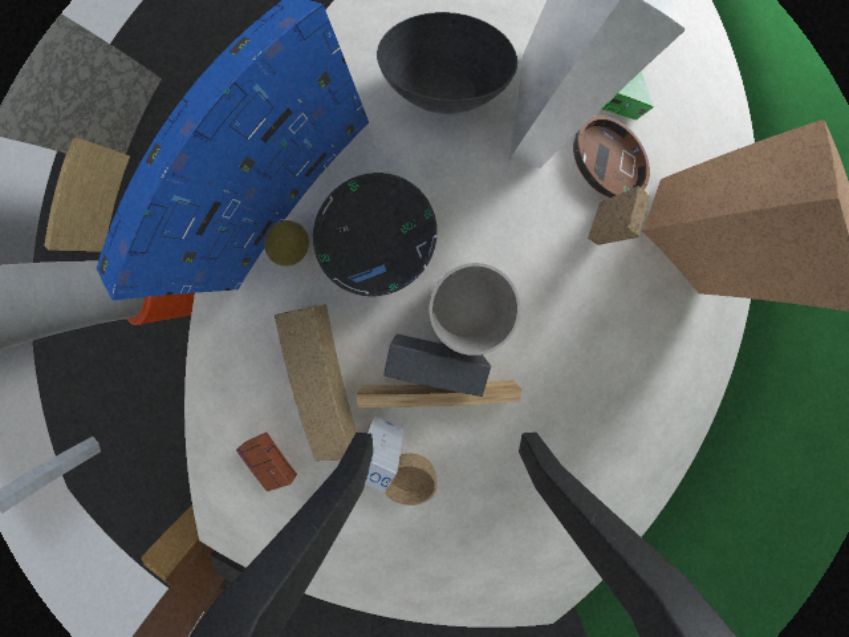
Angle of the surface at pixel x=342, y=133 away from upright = 0 deg
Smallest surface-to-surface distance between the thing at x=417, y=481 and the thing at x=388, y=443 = 0.3 in
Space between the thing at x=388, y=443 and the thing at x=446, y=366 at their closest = 2.2 in
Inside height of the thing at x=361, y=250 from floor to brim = 1.1 in
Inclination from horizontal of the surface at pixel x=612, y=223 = 90 deg
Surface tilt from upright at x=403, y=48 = 23 deg
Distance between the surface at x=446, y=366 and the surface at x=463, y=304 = 2.4 in
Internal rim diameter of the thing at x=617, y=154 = 3.2 in
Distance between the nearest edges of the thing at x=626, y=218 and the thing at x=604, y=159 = 0.3 in
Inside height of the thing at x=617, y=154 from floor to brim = 0.5 in
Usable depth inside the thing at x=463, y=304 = 2.0 in
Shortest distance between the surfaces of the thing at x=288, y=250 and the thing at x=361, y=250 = 0.5 in
